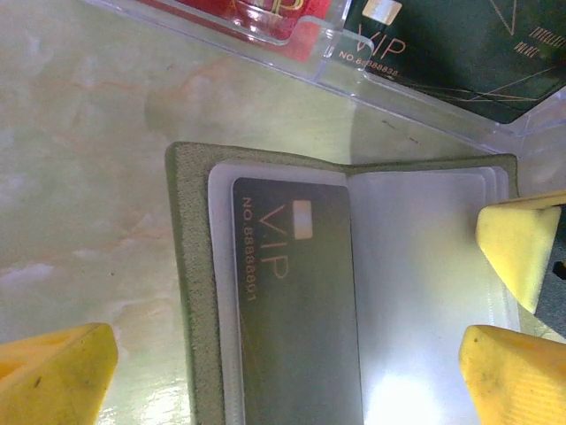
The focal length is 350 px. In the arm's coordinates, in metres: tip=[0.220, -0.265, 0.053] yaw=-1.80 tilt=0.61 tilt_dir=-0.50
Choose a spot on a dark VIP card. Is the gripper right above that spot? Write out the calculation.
Dark VIP card: at (296, 301)
Spot straight below the gripper: (286, 320)
Error right in the picture ≈ 0.003 m
Error up in the picture ≈ 0.006 m
Picture right, in the arm's axes = (cos(yaw), sin(yaw)) = (cos(-1.80), sin(-1.80)) = (-0.227, -0.974)
Picture up, in the arm's axes = (-sin(yaw), cos(yaw)) = (0.974, -0.227)
Move = error right · picture right + error up · picture up = 0.003 · (-0.227, -0.974) + 0.006 · (0.974, -0.227) = (0.005, -0.004) m
Goal = tip + move = (0.220, -0.265) + (0.005, -0.004) = (0.225, -0.269) m
Length of the move = √(0.005² + (-0.004)²) = 0.006 m
Lined up (within 0.02 m)? 0.006 < 0.02, so yes
